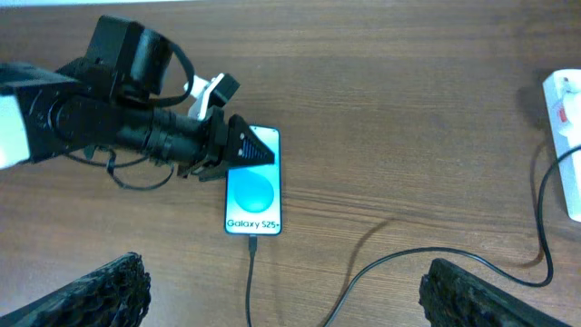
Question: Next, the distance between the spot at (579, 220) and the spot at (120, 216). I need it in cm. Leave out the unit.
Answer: 60.8

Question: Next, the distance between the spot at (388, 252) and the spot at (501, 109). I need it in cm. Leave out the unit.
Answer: 26.7

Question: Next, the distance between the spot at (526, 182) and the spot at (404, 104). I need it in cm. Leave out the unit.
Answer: 18.7

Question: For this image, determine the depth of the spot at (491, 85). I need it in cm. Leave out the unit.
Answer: 43.6

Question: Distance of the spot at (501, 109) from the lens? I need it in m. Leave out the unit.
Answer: 0.419

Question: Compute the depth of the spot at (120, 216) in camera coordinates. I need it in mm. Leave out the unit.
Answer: 441

